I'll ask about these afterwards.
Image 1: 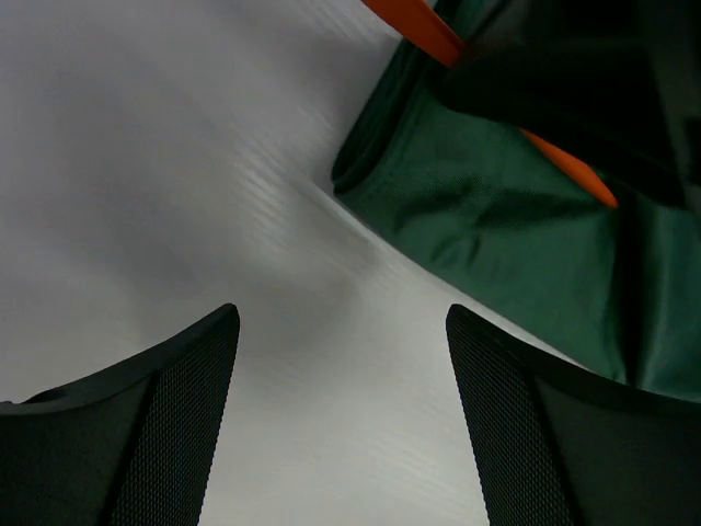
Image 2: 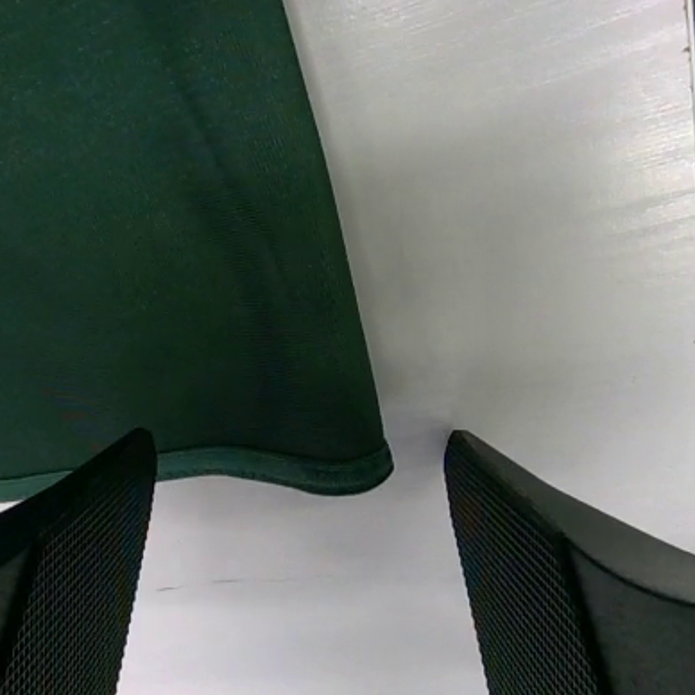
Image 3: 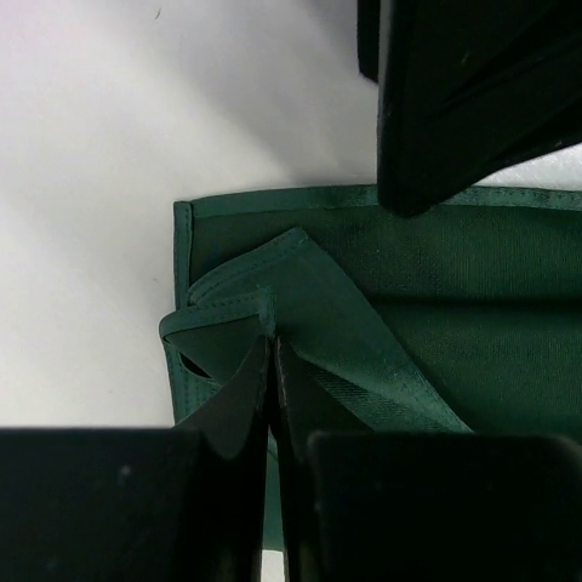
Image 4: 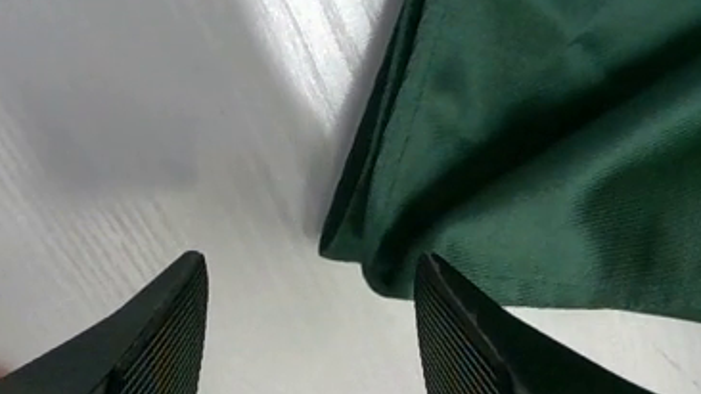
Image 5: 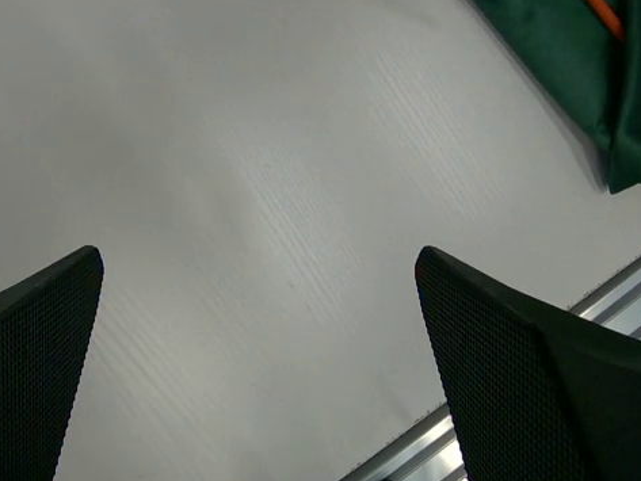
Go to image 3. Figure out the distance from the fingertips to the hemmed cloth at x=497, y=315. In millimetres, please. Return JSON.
{"result_mm": 81}
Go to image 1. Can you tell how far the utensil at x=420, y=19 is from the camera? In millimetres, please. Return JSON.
{"result_mm": 110}
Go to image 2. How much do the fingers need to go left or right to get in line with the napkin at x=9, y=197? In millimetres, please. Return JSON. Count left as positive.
{"left_mm": 57}
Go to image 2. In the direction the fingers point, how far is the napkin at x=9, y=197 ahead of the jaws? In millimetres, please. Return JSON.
{"result_mm": 32}
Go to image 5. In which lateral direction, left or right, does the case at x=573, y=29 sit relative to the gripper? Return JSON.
{"result": "right"}
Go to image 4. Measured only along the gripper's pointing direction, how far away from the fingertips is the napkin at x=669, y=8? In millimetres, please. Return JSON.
{"result_mm": 63}
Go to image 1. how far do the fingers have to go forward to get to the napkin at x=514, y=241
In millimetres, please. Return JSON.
{"result_mm": 44}
